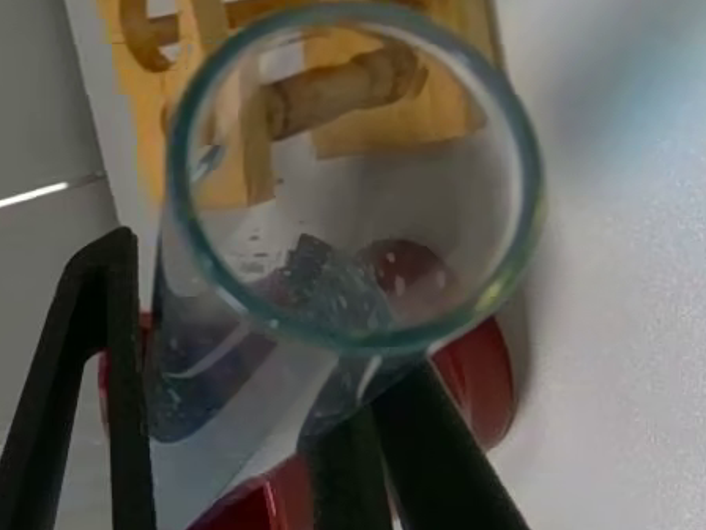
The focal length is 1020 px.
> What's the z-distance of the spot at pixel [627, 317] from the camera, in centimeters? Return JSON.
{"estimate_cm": 26.5}
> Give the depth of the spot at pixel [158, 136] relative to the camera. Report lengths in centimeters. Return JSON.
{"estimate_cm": 22.8}
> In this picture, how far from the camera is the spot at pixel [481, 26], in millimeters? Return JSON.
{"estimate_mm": 264}
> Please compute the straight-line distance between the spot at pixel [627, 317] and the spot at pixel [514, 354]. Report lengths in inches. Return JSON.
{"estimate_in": 1.5}
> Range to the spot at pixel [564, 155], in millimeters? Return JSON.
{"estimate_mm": 265}
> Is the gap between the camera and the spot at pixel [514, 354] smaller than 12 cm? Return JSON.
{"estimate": false}
